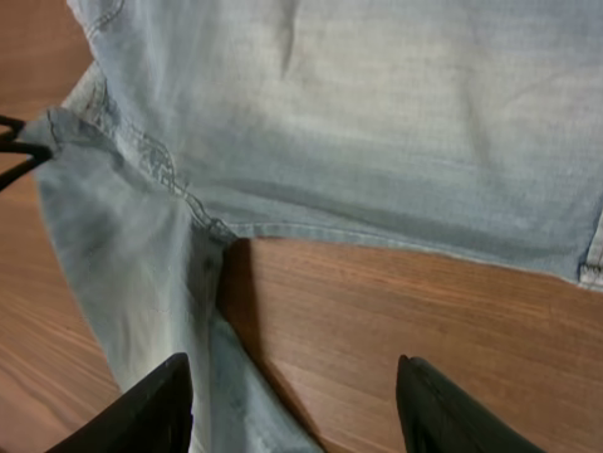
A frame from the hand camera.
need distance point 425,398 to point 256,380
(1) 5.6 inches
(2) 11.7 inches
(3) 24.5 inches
2
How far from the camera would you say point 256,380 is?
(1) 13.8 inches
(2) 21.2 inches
1
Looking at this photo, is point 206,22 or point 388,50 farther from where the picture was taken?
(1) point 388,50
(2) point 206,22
2
